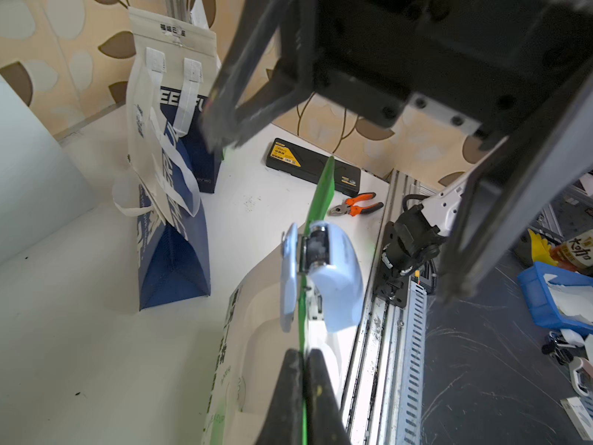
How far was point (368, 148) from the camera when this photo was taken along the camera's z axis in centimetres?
74.8

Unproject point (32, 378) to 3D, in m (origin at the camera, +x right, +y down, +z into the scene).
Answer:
(-0.329, 0.183, 0.321)

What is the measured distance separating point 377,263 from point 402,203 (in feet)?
0.704

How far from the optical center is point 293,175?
2.065 ft

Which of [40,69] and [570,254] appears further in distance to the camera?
[570,254]

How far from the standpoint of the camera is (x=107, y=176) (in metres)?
0.507

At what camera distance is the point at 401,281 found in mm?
514

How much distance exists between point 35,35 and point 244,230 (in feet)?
1.613

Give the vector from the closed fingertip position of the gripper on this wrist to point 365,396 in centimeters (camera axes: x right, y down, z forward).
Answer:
(10.8, 20.9, 29.5)

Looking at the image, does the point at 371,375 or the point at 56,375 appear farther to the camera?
the point at 371,375

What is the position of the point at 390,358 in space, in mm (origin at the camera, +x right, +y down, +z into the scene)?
(166, 223, 430)

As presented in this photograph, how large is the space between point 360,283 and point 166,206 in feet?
0.749

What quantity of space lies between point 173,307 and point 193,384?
0.110 m

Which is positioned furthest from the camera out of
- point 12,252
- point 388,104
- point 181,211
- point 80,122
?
point 80,122

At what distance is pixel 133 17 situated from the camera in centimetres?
35.8

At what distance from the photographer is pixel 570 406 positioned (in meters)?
0.440

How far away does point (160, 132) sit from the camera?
13.54 inches

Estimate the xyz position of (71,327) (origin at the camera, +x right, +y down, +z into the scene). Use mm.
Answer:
(-315, 138, 359)

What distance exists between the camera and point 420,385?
0.416 metres

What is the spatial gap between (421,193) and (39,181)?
32.52 inches

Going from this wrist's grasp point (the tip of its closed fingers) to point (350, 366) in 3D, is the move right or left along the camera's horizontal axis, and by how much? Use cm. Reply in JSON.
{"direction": "right", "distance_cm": 8.8}

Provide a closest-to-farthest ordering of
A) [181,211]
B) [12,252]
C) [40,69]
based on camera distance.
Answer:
[181,211]
[12,252]
[40,69]

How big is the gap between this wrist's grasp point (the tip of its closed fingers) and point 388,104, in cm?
12.4

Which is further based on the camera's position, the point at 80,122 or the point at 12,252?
the point at 80,122

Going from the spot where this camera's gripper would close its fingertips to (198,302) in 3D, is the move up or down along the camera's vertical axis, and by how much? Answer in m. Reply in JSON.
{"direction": "down", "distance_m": 0.073}

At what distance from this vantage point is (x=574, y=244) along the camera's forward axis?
0.605 m

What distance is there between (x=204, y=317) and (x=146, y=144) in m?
0.260
